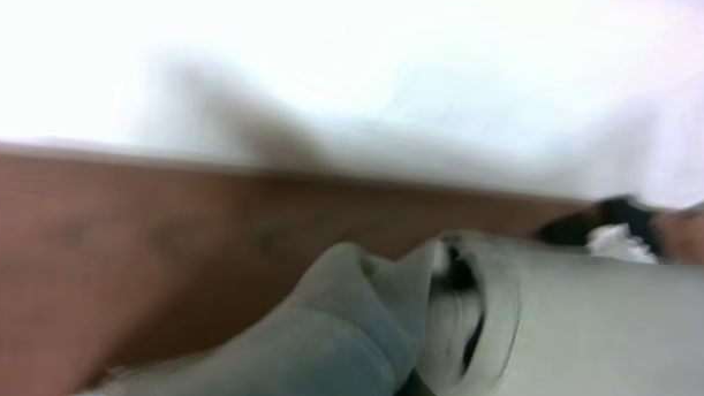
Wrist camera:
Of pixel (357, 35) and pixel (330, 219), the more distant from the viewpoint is pixel (330, 219).
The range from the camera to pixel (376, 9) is 31.0 centimetres.
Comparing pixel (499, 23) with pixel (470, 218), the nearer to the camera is pixel (499, 23).
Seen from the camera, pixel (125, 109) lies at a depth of 37.5 centimetres.
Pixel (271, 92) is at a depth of 37.6 centimetres.
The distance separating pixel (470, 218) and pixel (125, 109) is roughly 48.4 centimetres.
